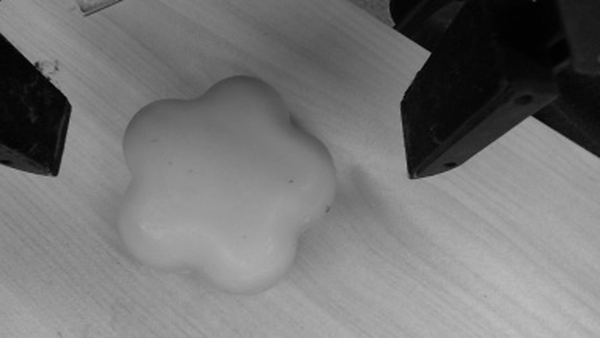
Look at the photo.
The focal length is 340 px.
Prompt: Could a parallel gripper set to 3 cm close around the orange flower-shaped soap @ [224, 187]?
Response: Nope

